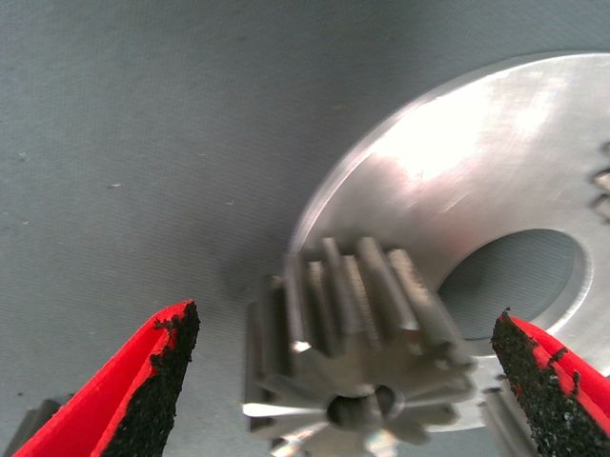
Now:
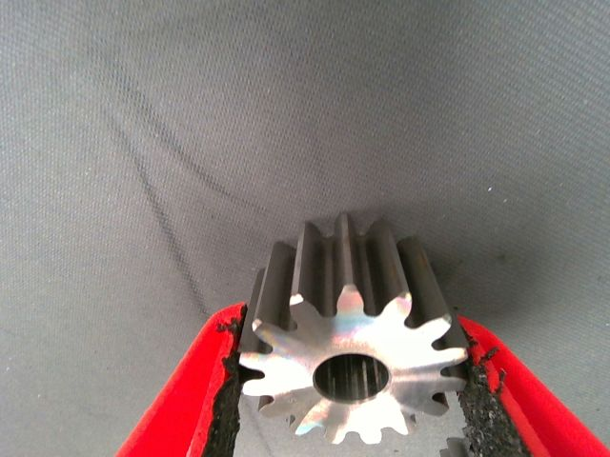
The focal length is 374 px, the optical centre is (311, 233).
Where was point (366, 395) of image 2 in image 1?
moved
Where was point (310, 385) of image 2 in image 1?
moved
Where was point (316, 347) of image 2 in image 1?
moved
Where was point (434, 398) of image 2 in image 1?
on the gripper
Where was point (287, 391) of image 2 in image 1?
moved
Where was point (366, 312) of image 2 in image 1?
moved
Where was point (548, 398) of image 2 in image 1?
on the gripper
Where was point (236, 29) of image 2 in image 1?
out of view
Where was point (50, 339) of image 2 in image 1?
out of view
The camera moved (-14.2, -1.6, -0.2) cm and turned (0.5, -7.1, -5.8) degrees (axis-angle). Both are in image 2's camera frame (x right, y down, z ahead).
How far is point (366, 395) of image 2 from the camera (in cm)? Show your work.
Same point in image 1: it moved, so can't triangulate
Depth by eye ≈ 8.0 cm
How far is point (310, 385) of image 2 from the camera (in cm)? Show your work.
Same point in image 1: it moved, so can't triangulate
Depth by eye ≈ 7.8 cm
